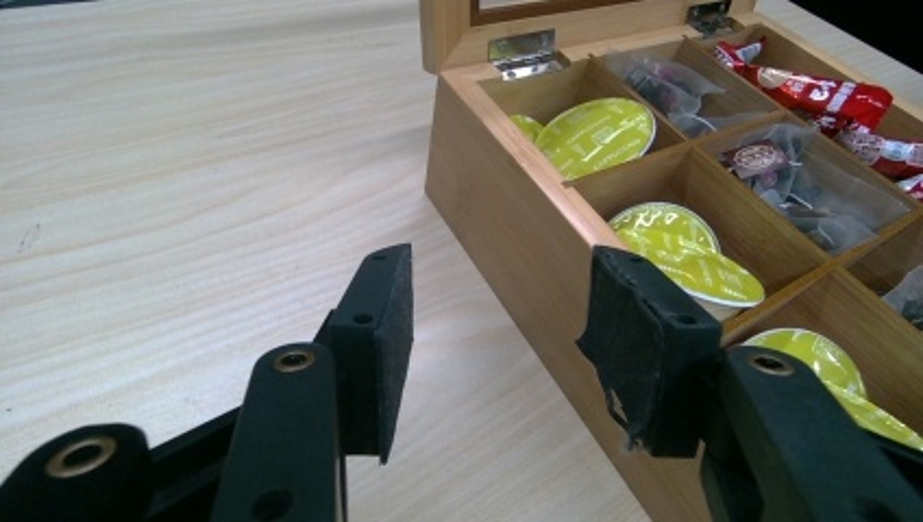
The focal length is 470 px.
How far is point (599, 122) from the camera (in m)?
0.207
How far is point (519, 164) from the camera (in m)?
0.175
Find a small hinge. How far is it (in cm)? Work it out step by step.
Pixel: (523, 55)
Opposite edges: (524, 36), (531, 74)
Apparent size = sqrt((531 - 524)^2 + (74 - 36)^2) = 39 px
Actual size ≈ 1.9 cm
Distance from the camera = focal length * actual size / apparent size = 470 * 1.9 / 39 = 22.9 cm
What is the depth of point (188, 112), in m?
0.277
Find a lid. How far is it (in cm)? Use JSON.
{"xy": [460, 22], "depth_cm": 20.0}
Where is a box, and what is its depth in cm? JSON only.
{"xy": [527, 216], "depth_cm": 18.1}
